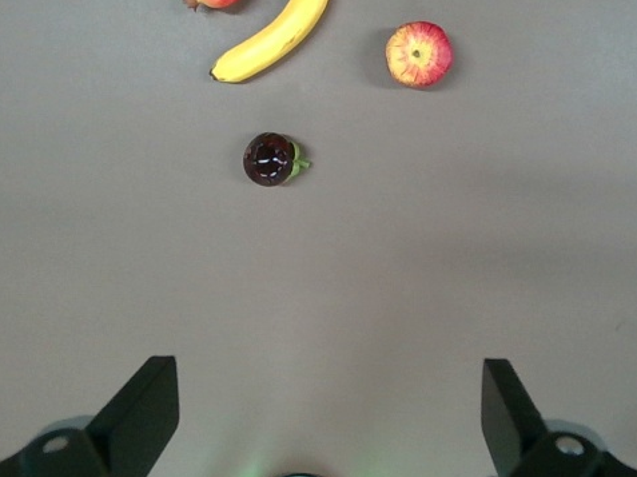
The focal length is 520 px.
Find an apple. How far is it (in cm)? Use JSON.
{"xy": [418, 50], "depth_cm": 54.1}
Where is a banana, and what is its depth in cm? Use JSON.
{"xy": [255, 54], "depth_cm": 57.5}
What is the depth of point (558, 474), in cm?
9.6
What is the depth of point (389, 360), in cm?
67.8
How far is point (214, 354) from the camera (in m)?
0.68
